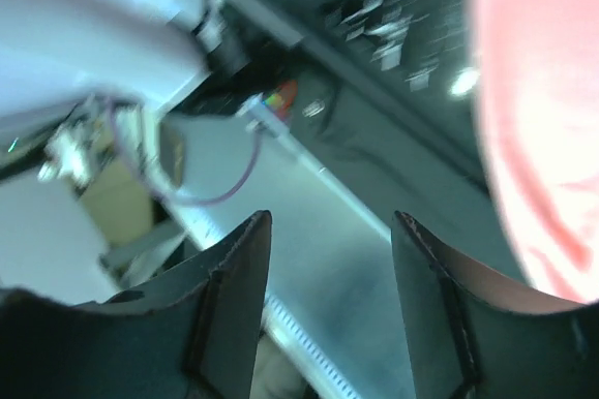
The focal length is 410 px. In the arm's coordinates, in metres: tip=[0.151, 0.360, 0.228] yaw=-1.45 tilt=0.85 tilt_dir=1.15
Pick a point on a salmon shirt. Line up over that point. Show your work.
Salmon shirt: at (569, 121)
Going straight down, the gripper lands at: (542, 94)
Error right in the picture ≈ 0.020 m
Error up in the picture ≈ -0.015 m
Picture right, in the arm's axes = (cos(yaw), sin(yaw)) = (cos(-1.45), sin(-1.45)) = (0.121, -0.993)
Picture up, in the arm's axes = (-sin(yaw), cos(yaw)) = (0.993, 0.121)
Move = error right · picture right + error up · picture up = 0.020 · (0.121, -0.993) + (-0.015) · (0.993, 0.121) = (-0.012, -0.022) m
New position = tip + move = (0.151, 0.360) + (-0.012, -0.022) = (0.139, 0.338) m
Length of the move = √((-0.012)² + (-0.022)²) = 0.025 m
Lined up before moving (within 0.02 m)? 0.025 ≥ 0.02, so no
